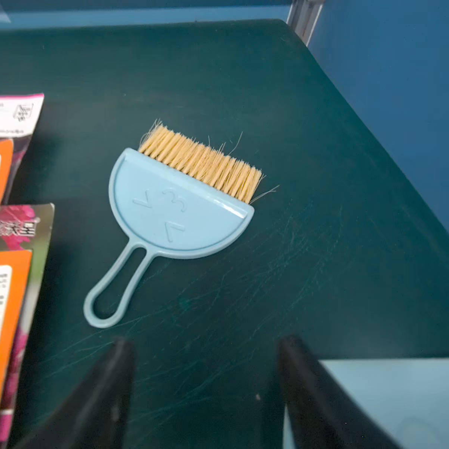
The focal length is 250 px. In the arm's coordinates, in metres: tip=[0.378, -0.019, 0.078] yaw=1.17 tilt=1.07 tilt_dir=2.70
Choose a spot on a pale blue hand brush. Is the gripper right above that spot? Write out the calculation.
Pale blue hand brush: pixel (183, 202)
Spot straight below the gripper: (198, 376)
Gap right in the picture ≈ -0.014 m
Gap up in the picture ≈ 0.115 m
Picture right, in the arm's axes = (cos(yaw), sin(yaw)) = (cos(1.17), sin(1.17)) = (0.390, 0.921)
Picture up, in the arm's axes = (-sin(yaw), cos(yaw)) = (-0.921, 0.390)
Move = gap right × picture right + gap up × picture up = -0.014 × (0.390, 0.921) + 0.115 × (-0.921, 0.390) = (-0.111, 0.032) m
Target = tip + move = (0.378, -0.019) + (-0.111, 0.032) = (0.267, 0.013) m
Length of the move = √((-0.111)² + 0.032²) = 0.116 m
Lined up (within 0.02 m)? 0.116 ≥ 0.02, so no
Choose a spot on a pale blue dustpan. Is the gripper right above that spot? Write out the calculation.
Pale blue dustpan: pixel (424, 403)
Spot straight below the gripper: (198, 376)
Gap right in the picture ≈ 0.137 m
Gap up in the picture ≈ -0.011 m
Picture right, in the arm's axes = (cos(yaw), sin(yaw)) = (cos(1.17), sin(1.17)) = (0.390, 0.921)
Picture up, in the arm's axes = (-sin(yaw), cos(yaw)) = (-0.921, 0.390)
Move = gap right × picture right + gap up × picture up = 0.137 × (0.390, 0.921) + (-0.011) × (-0.921, 0.390) = (0.064, 0.122) m
Target = tip + move = (0.378, -0.019) + (0.064, 0.122) = (0.442, 0.103) m
Length of the move = √(0.064² + 0.122²) = 0.138 m
Lined up (within 0.02 m)? 0.138 ≥ 0.02, so no
